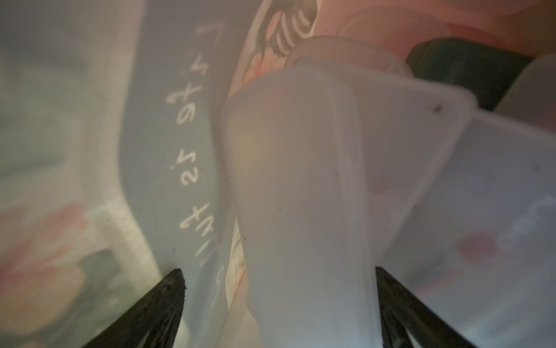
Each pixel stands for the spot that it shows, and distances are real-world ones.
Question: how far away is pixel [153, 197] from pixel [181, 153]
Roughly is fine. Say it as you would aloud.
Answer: twenty-two millimetres

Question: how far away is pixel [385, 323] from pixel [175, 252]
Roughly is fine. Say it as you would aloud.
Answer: one hundred five millimetres

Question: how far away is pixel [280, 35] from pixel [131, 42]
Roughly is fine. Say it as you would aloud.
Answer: ninety-nine millimetres

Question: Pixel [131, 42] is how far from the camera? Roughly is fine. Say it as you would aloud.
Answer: sixty millimetres

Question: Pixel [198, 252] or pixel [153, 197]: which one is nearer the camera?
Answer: pixel [153, 197]

